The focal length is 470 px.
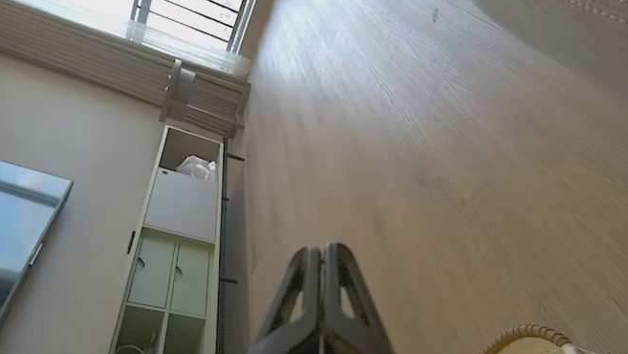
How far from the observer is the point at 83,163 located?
8.872 ft

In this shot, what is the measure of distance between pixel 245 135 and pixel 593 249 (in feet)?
8.799

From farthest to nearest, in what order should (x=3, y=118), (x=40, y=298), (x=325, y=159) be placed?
(x=3, y=118) → (x=40, y=298) → (x=325, y=159)

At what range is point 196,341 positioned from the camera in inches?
67.08

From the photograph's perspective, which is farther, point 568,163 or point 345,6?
point 345,6

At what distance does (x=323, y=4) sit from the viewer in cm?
209.5

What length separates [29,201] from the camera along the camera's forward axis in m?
2.191

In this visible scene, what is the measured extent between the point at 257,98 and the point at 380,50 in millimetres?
1788

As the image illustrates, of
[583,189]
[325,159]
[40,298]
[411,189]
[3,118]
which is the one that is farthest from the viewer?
[3,118]

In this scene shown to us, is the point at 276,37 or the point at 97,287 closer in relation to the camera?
the point at 97,287

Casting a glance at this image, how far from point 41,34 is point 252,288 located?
2.545 m

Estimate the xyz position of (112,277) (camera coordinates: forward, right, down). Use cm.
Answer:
(210.5, -89.2, 45.1)

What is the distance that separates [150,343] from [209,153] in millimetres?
1303

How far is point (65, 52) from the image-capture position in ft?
10.969

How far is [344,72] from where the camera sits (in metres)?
1.599

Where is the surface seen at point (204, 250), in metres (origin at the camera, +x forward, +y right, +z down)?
(1.978, -0.455, 0.309)

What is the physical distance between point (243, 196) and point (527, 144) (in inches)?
80.20

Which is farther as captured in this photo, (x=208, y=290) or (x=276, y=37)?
(x=276, y=37)

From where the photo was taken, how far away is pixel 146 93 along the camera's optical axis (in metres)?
3.539

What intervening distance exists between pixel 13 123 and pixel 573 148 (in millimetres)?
2992

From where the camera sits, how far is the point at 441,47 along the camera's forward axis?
3.402ft

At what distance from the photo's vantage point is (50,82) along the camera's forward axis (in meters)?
3.287

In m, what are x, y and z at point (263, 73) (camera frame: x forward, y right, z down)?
(3.086, -0.324, -0.666)
